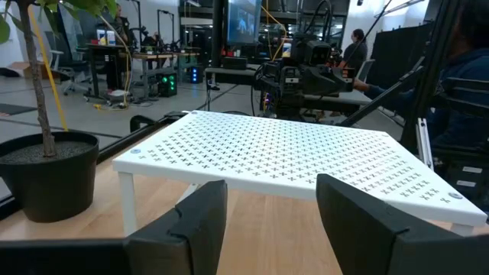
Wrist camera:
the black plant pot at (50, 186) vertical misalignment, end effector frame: 11 cm down.
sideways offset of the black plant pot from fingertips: 26 cm to the left.
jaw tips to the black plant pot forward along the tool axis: 18 cm.
